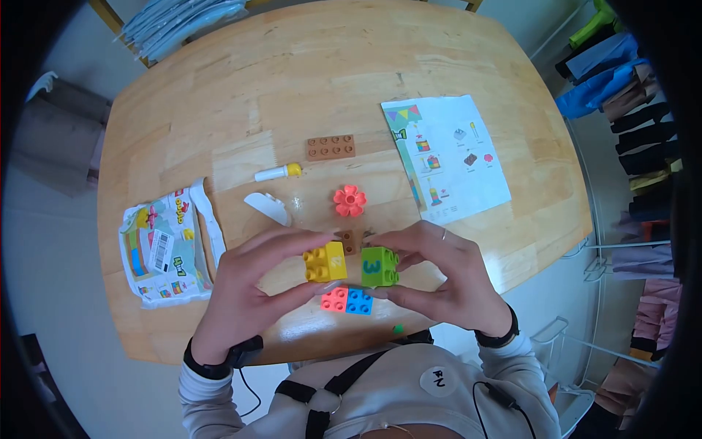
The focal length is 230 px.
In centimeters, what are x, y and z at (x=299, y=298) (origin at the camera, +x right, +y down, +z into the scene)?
(-3.9, 5.9, 17.8)

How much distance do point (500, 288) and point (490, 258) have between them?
0.06 meters

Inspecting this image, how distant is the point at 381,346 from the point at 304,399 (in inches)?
6.11

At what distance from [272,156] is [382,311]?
0.26m

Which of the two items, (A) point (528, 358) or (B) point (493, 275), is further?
(B) point (493, 275)

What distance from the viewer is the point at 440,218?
0.30 meters

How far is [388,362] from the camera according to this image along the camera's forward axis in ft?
0.72

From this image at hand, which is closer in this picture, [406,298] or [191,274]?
[406,298]

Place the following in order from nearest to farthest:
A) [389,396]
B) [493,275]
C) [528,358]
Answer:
1. [389,396]
2. [528,358]
3. [493,275]

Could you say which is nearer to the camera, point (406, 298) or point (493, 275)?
point (406, 298)

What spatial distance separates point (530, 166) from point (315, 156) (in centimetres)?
39.7

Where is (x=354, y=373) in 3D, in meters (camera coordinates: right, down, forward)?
(0.009, 0.159, 0.208)

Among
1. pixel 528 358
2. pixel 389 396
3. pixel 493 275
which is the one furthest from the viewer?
pixel 493 275

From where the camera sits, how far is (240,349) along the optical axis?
0.21 meters

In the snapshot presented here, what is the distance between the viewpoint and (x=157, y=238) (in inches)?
9.59

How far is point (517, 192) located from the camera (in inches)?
12.05

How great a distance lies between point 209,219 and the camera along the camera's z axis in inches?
11.12

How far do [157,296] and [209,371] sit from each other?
0.550 feet

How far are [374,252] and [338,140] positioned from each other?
179 millimetres

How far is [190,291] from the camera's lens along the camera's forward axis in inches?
10.25

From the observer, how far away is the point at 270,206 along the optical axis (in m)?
0.26

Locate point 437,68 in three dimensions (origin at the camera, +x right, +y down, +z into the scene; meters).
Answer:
(0.174, -0.302, 0.322)

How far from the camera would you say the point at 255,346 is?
22.4 cm
